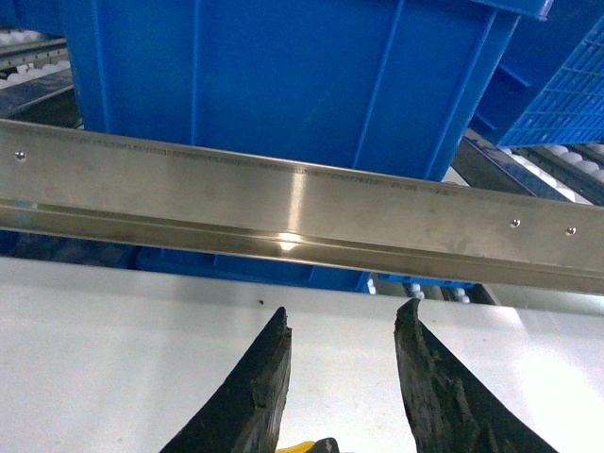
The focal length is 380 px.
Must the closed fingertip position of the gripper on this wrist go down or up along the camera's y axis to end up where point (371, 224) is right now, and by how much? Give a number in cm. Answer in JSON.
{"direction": "up", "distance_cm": 3.1}

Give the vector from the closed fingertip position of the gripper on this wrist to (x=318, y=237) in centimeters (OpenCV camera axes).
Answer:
(-0.1, -2.0, 22.4)

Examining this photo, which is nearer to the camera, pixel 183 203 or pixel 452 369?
pixel 452 369

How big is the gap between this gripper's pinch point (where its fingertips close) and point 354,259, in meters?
0.246

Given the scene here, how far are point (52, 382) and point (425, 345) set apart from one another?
34.0cm

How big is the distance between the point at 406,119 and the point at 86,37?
0.236 metres

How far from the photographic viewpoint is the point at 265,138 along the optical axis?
0.303 meters

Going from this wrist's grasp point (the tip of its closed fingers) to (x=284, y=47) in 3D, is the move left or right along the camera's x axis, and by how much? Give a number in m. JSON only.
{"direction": "left", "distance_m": 0.026}

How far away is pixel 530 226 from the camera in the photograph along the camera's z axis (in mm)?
335

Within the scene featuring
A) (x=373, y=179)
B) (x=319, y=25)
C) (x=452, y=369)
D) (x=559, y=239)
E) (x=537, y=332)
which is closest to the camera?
(x=452, y=369)

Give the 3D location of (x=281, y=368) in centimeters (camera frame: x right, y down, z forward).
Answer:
(-0.6, 2.9, 8.2)

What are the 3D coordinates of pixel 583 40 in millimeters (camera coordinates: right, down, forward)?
(322, -228, 441)

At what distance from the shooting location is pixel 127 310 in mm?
367

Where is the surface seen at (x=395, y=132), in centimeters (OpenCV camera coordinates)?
(7.0, -8.1, 30.2)

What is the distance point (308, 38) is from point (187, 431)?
0.857ft

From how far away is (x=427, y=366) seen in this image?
7.6 cm

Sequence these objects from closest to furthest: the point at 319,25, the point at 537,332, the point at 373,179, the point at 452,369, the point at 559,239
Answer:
the point at 452,369, the point at 319,25, the point at 373,179, the point at 559,239, the point at 537,332

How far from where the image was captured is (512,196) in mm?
317

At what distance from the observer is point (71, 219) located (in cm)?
30.9

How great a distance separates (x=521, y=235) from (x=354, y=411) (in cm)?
21.8

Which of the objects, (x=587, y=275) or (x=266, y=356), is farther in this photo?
(x=587, y=275)

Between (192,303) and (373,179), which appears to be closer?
(373,179)

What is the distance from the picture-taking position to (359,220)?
316 millimetres

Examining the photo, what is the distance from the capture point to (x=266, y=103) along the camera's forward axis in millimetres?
286

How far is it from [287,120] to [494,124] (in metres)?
0.392

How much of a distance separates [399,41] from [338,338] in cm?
27.3

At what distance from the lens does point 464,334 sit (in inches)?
16.85
